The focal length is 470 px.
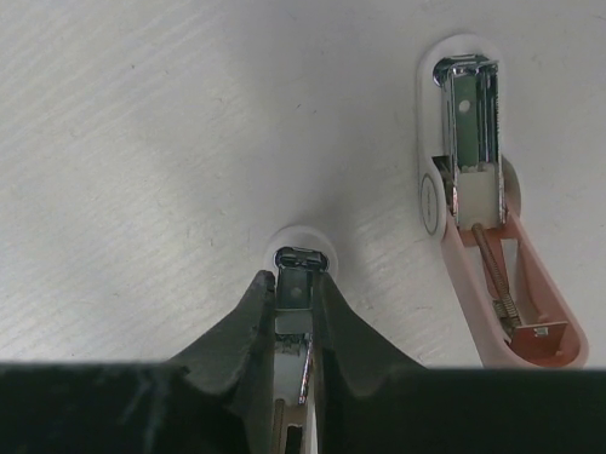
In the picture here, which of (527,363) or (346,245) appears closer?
(527,363)

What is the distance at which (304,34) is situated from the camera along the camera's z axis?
155 mm

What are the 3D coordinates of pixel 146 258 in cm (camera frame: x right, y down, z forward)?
(-5.8, 1.2, 17.5)

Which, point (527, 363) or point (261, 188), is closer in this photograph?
point (527, 363)

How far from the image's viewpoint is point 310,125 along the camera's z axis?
0.16 meters

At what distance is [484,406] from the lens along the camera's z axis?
32 mm

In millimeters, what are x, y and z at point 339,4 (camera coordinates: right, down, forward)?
(12, -73, 153)

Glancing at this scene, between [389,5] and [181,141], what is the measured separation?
0.08 metres

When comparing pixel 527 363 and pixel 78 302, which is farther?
pixel 78 302

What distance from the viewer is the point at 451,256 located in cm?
14.7

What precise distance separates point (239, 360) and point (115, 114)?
0.12 m

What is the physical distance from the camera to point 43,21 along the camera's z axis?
0.15m

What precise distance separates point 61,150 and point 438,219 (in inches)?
5.16

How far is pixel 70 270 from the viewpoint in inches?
6.93

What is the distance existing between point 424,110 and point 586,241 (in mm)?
81

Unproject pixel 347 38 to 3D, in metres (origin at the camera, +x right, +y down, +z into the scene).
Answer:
(0.015, -0.063, 0.155)

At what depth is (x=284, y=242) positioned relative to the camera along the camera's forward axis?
17.0cm

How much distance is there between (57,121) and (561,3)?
174 mm

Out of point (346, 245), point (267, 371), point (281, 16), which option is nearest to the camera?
point (267, 371)

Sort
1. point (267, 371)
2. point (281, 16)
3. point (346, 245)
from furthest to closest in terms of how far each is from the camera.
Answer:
point (346, 245) → point (281, 16) → point (267, 371)

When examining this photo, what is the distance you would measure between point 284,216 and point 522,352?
90mm

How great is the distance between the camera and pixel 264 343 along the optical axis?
0.300ft

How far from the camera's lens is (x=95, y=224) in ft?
0.56
